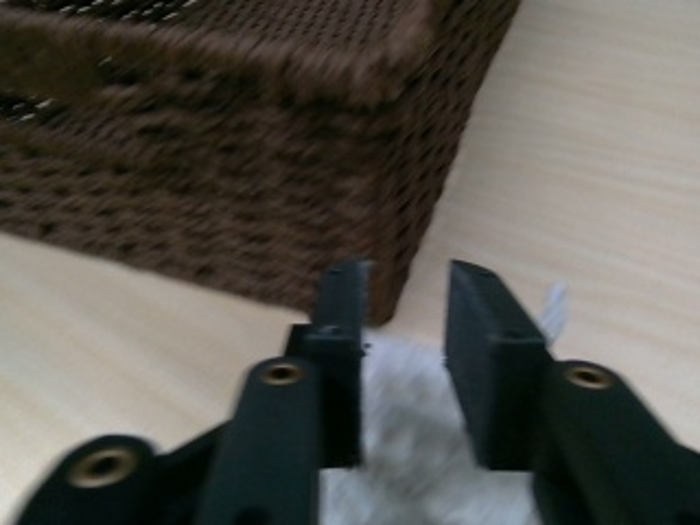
Which is closer: point column 394, row 176, point column 556, row 254?
Answer:
point column 394, row 176
What distance separates point column 165, row 368 from point column 556, row 254? Roughly is fine.
Answer:
~18 cm
I want the depth gap: how far behind point column 237, row 88 is point column 165, row 368? Roughly is fine.
Answer:
~7 cm
Which is further into the scene, point column 467, row 230 or point column 224, row 467?
Answer:
point column 467, row 230
Tell me the distance from the camera to point column 16, row 346. Roughly is fine.
Answer:
~21 cm
Tell me how far it is between point column 394, row 176 and point column 237, row 88. Roughly is fine.
Answer:
~5 cm
